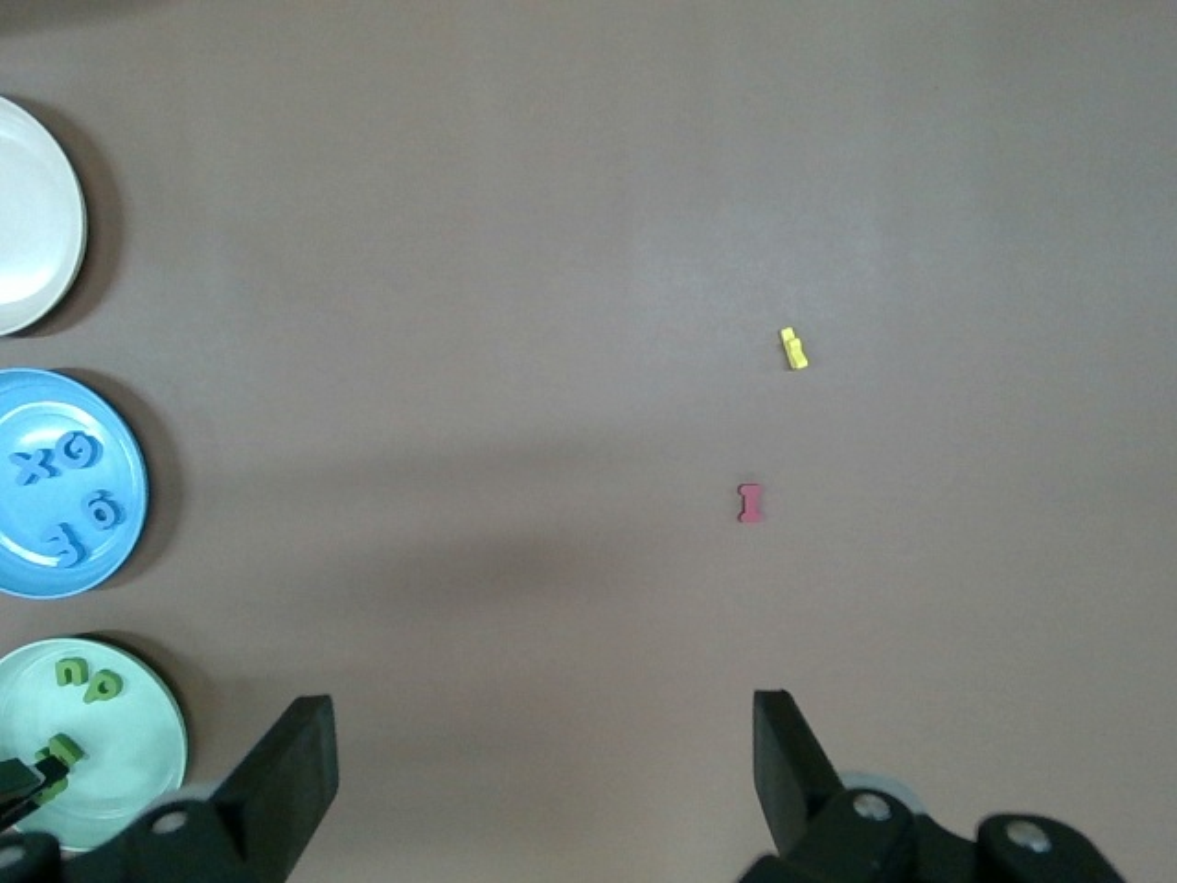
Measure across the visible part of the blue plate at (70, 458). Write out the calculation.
Physical size ≈ 18.6 cm
Edge pixels: (73, 381), (73, 595)
Size in the image = 595 - 381 = 214 px
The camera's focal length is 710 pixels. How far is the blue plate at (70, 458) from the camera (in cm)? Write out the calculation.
Distance = focal length · physical size / size in the image = 710 · 18.6 / 214 = 61.7 cm
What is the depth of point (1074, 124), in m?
0.545
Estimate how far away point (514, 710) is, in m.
0.628
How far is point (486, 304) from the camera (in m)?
0.585
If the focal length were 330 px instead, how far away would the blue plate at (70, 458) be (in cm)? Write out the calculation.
Distance = focal length · physical size / size in the image = 330 · 18.6 / 214 = 28.7 cm
